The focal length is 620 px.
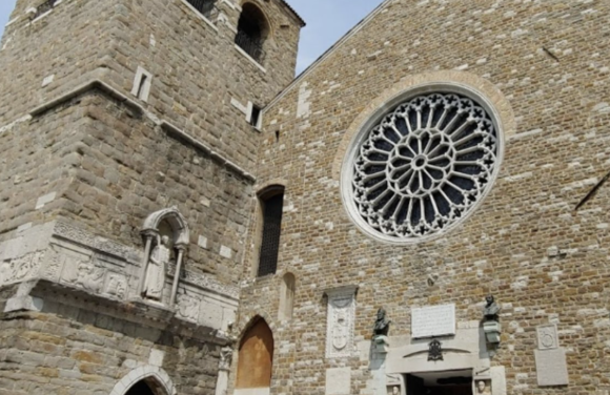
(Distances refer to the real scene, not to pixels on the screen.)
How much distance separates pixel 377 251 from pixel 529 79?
4137mm

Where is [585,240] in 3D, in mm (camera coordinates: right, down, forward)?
(4180, 641, 8791)

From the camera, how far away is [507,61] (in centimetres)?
1102

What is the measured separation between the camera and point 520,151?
10.1 metres

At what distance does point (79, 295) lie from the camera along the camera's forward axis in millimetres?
9871

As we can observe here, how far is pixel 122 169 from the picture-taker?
36.6ft

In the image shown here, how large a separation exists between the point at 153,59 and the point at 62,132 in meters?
2.48

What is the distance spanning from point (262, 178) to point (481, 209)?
544 cm

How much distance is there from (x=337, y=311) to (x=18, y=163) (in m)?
6.22

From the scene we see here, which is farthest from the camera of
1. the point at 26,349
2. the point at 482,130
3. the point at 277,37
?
the point at 277,37

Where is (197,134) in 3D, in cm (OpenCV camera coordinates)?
(-218, -130, 1297)

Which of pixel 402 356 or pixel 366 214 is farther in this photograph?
pixel 366 214

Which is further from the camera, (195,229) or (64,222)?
(195,229)

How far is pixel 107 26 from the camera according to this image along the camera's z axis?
12.1 meters

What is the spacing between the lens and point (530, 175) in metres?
9.78

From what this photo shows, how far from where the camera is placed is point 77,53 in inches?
487

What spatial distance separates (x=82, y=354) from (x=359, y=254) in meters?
4.74

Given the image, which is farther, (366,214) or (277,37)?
(277,37)

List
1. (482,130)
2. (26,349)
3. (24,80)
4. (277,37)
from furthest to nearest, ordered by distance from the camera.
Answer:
(277,37)
(24,80)
(482,130)
(26,349)

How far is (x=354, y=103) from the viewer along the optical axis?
12.9 m

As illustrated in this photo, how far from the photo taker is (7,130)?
12459 millimetres

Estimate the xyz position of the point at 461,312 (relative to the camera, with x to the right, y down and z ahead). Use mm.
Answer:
(2492, 1832, 9637)

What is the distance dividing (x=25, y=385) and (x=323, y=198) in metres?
5.92
